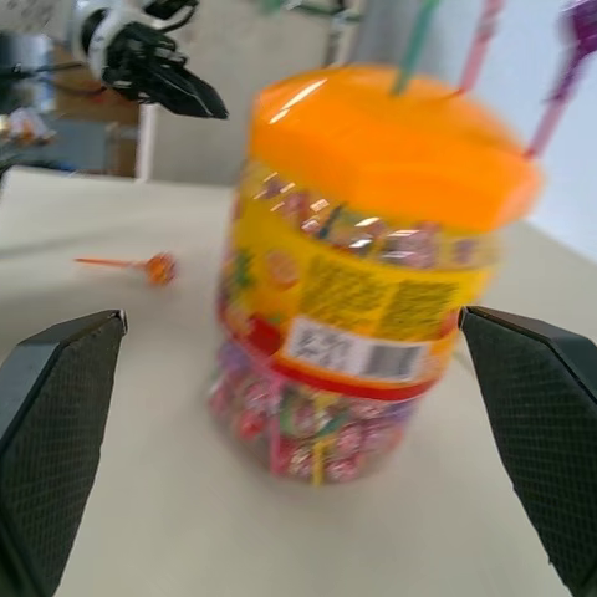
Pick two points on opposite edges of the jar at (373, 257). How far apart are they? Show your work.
True size ≈ 23.3 cm
Endpoints: (329, 481), (409, 74)
Size in pixels = √((409 − 329)² + (481 − 74)²) = 415 px
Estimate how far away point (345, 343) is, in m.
0.230
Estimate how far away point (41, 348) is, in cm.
7.3
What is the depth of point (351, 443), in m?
0.275
